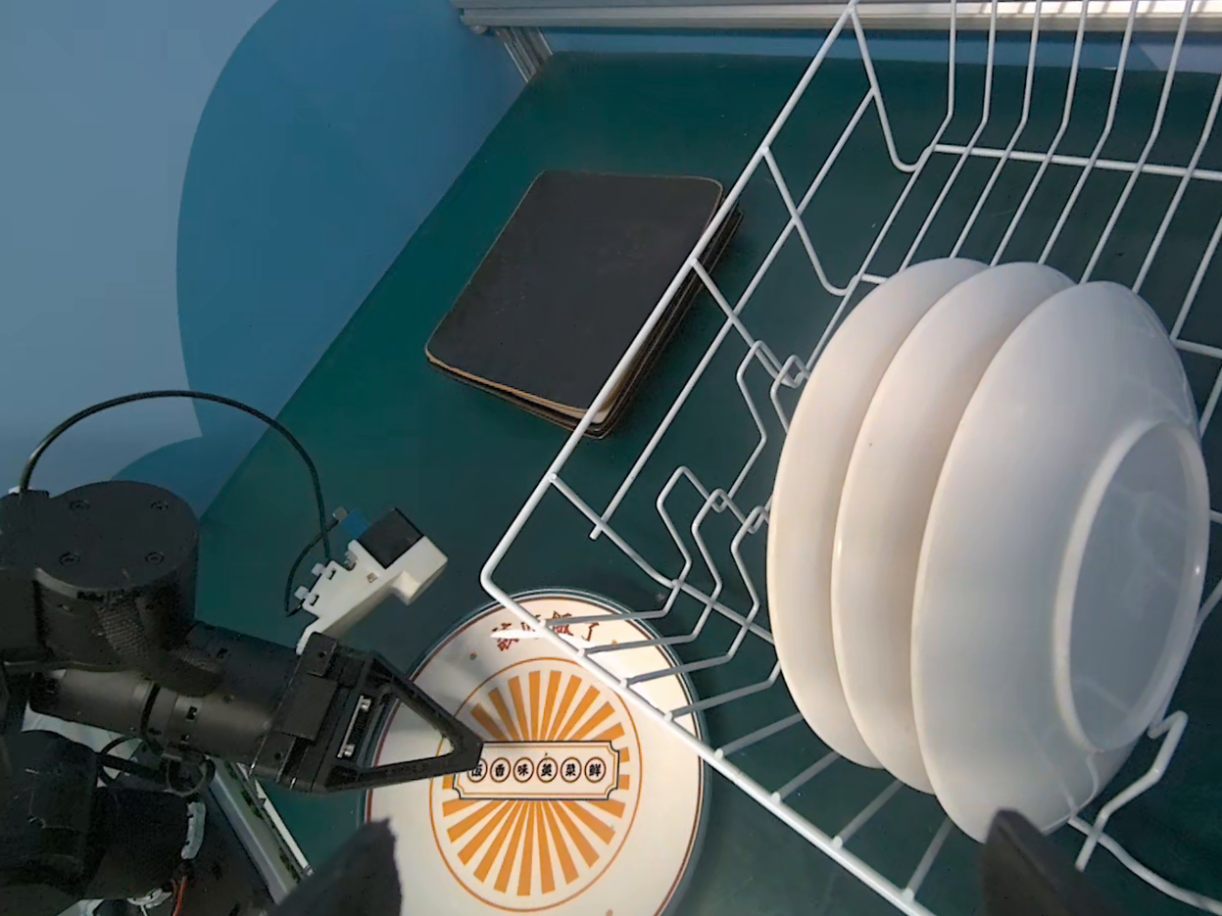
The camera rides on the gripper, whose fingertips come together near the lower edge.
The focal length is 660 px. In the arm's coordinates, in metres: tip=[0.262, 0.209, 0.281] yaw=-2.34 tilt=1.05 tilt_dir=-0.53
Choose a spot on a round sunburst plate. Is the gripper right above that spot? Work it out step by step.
Round sunburst plate: pixel (542, 847)
Spot straight below the gripper: (843, 868)
Gap right in the picture ≈ -0.189 m
Gap up in the picture ≈ 0.014 m
Picture right, in the arm's axes = (cos(yaw), sin(yaw)) = (cos(-2.34), sin(-2.34)) = (-0.696, -0.718)
Picture up, in the arm's axes = (-sin(yaw), cos(yaw)) = (0.718, -0.696)
Move = gap right * picture right + gap up * picture up = -0.189 * (-0.696, -0.718) + 0.014 * (0.718, -0.696) = (0.142, 0.126) m
New position = tip + move = (0.262, 0.209) + (0.142, 0.126) = (0.404, 0.335) m
Length of the move = sqrt(0.142^2 + 0.126^2) = 0.190 m
Lined up (within 0.02 m)? 0.190 >= 0.02, so no
